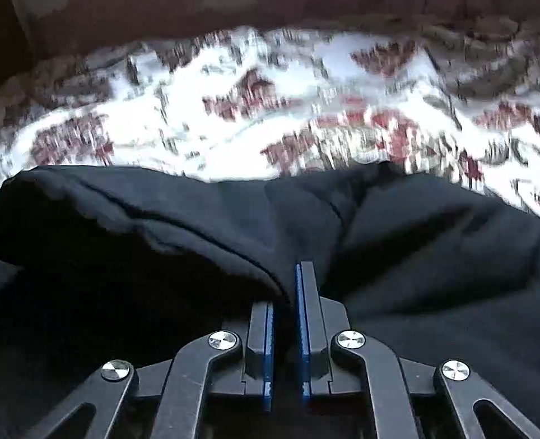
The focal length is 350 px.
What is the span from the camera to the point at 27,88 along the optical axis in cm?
93.5

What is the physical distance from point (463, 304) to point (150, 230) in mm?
130

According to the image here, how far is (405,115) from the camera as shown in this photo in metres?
0.31

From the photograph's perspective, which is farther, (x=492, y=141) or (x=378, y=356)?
(x=492, y=141)

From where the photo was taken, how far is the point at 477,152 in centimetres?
25.9

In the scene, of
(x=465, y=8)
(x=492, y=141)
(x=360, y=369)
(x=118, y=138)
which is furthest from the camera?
(x=465, y=8)

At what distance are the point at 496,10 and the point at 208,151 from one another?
0.79 m

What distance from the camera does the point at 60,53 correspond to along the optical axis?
43.86 inches

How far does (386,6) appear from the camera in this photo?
2.303 ft

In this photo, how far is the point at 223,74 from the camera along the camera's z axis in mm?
567

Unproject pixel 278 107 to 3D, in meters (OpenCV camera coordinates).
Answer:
(0.012, -0.157, 0.473)

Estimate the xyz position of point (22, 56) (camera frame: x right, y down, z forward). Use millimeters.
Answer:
(-1038, -638, 1041)

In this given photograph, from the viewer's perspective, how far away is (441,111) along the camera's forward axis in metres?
0.32

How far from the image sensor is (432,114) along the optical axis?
31.2 centimetres

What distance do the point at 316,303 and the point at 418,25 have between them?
0.75 m

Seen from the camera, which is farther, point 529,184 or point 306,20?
point 306,20

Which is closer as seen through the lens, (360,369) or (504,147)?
(360,369)

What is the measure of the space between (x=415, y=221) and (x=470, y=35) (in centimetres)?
63.8

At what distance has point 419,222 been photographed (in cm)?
15.1

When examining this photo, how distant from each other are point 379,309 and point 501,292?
58mm

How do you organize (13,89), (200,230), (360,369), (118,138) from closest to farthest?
(360,369) < (200,230) < (118,138) < (13,89)

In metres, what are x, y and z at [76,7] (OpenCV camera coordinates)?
(-0.732, -0.762, 0.955)
